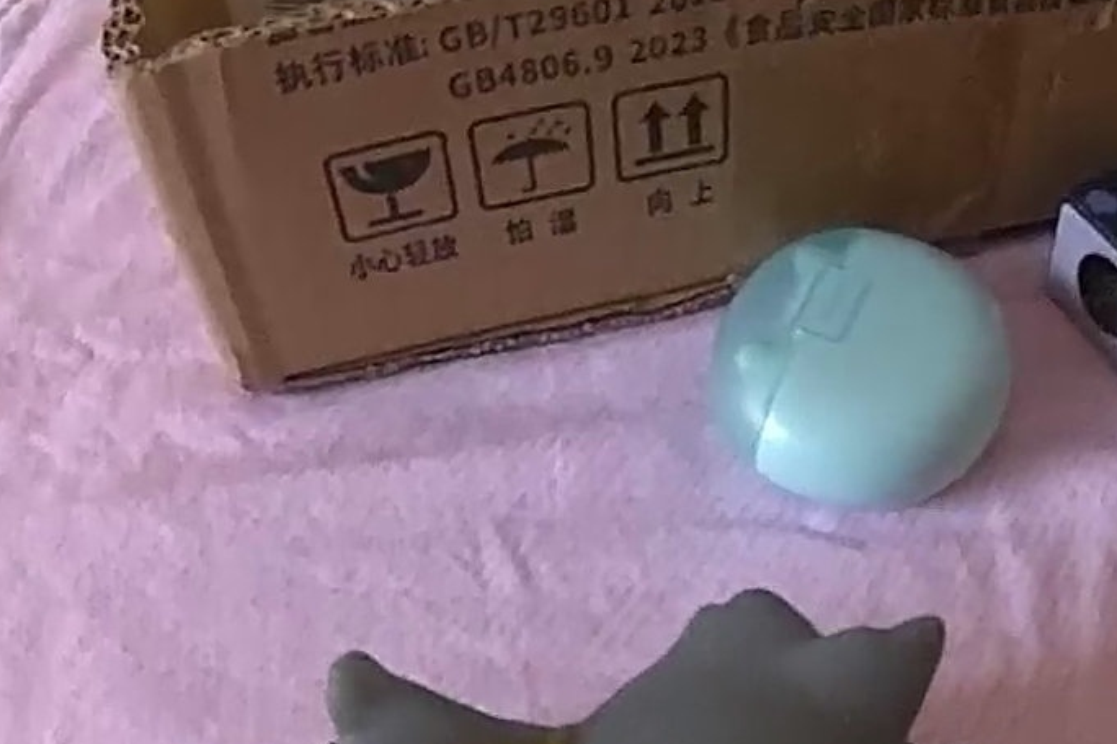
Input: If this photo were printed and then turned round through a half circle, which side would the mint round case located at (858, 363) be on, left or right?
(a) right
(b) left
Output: b
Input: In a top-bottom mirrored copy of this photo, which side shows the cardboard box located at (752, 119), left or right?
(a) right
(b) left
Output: a
